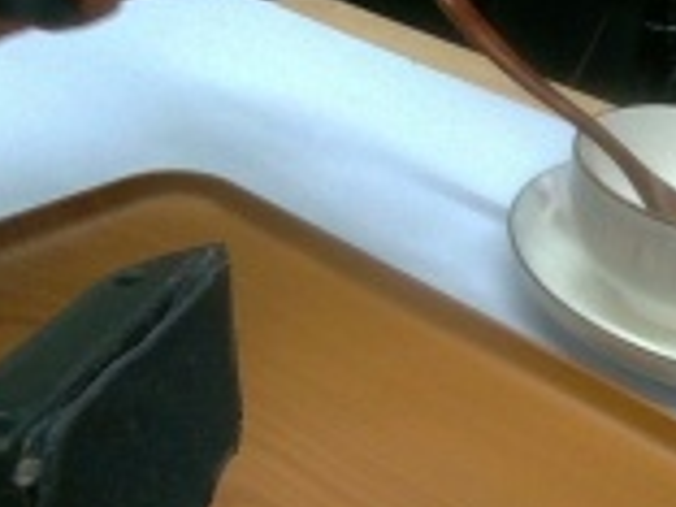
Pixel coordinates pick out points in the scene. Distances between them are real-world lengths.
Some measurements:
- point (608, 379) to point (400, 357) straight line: 8.0 cm
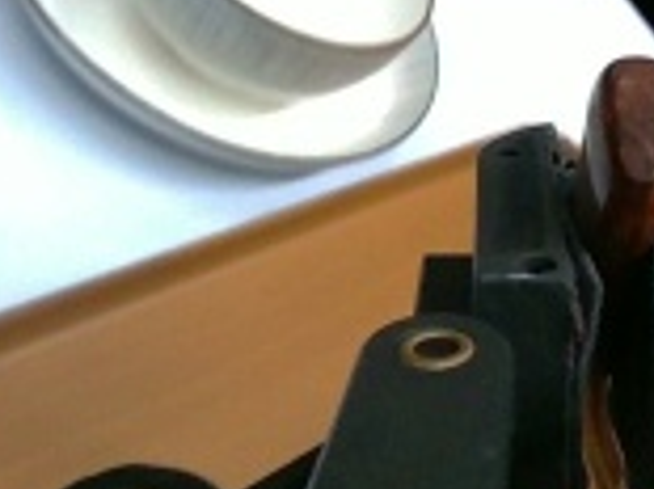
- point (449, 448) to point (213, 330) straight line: 25.3 cm
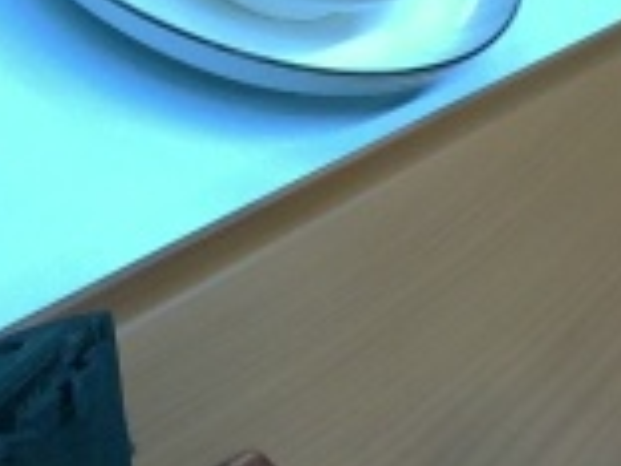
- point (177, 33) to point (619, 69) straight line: 18.5 cm
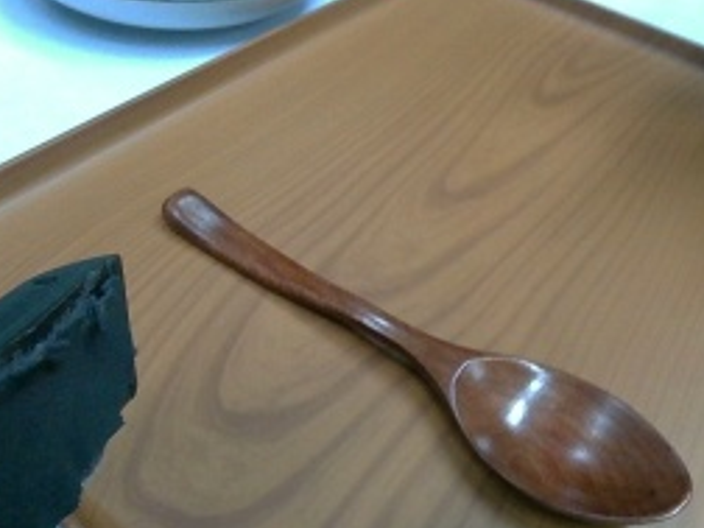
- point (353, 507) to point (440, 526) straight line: 2.3 cm
